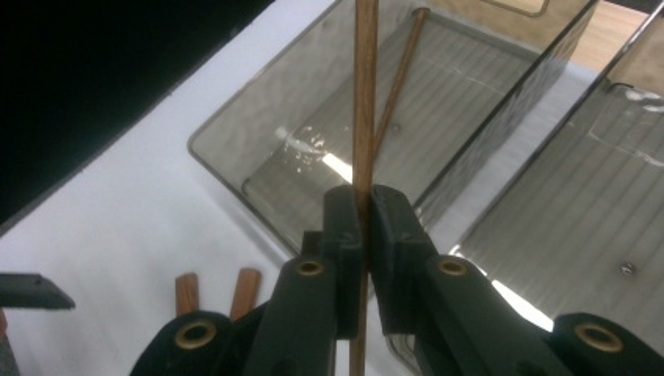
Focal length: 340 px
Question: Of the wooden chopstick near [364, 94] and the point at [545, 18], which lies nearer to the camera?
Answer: Should be the wooden chopstick near [364, 94].

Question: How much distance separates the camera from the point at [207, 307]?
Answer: 26.5 cm.

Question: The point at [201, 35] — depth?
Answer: The point at [201, 35] sits about 123.2 cm away.

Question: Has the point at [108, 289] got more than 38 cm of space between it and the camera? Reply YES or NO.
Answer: NO

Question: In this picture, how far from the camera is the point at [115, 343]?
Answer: It's roughly 27.1 cm from the lens.

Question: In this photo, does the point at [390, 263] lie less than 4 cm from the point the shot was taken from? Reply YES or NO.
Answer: NO

